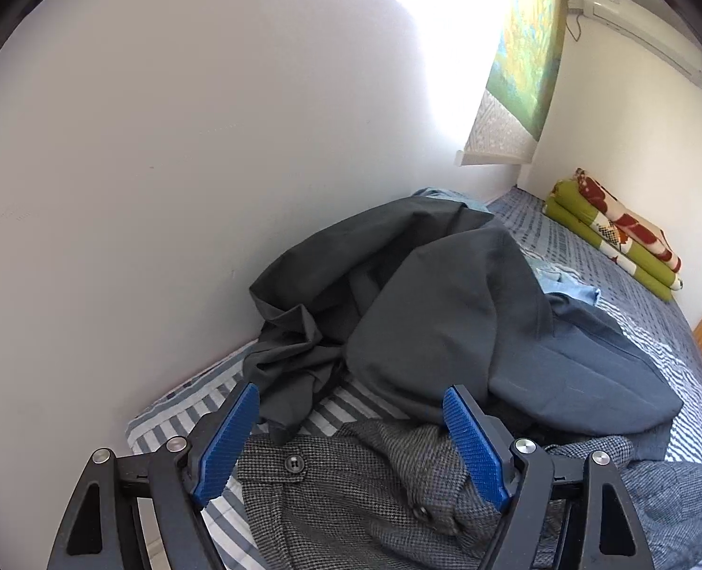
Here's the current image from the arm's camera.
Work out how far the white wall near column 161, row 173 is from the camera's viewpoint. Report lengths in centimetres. 16.5
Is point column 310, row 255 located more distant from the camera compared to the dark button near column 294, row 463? yep
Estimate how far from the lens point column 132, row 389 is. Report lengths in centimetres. 21.6
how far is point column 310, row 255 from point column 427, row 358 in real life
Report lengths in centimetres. 15.5
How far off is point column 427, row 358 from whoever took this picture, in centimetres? 19.8
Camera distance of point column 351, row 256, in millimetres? 291
